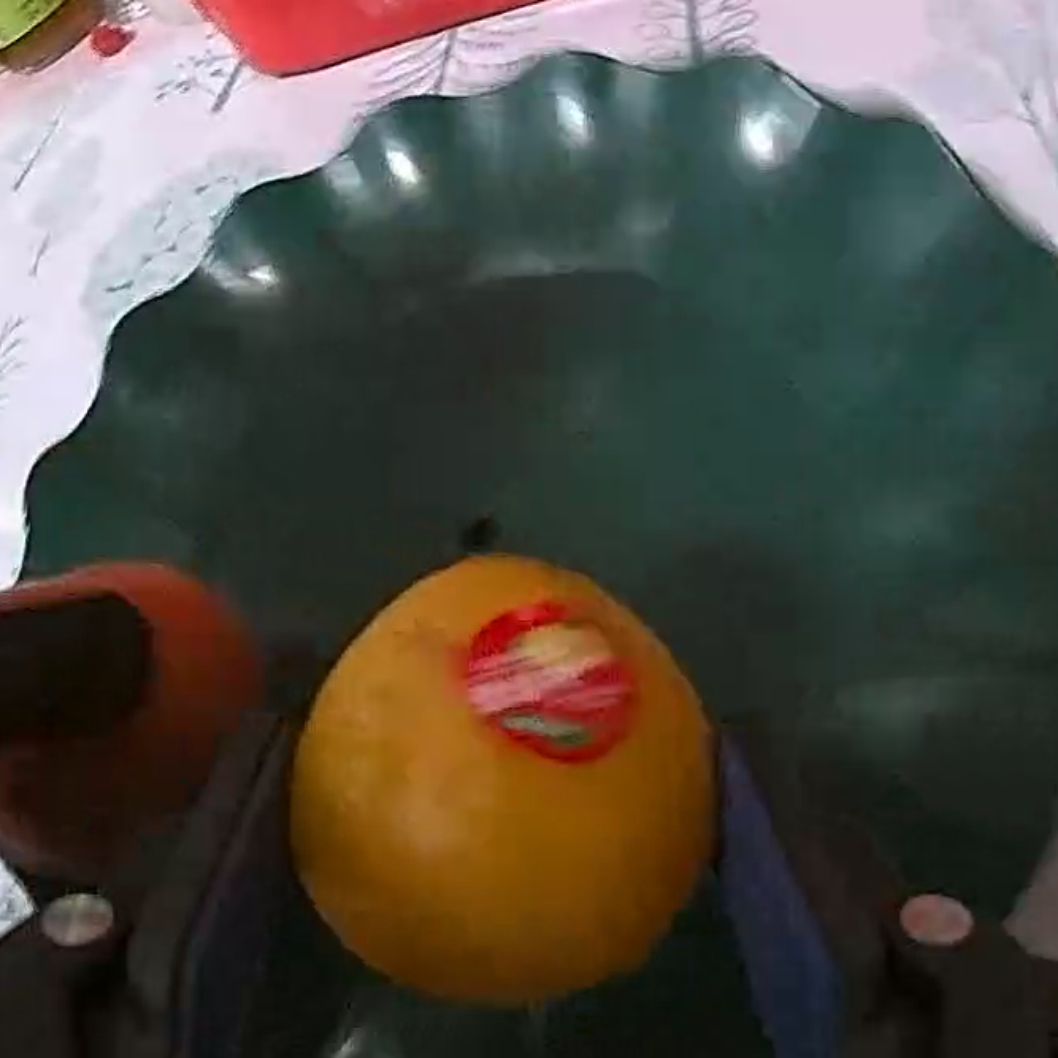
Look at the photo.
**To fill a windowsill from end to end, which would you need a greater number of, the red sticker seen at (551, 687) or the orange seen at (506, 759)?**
The red sticker.

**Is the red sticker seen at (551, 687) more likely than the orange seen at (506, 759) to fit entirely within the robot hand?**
Yes.

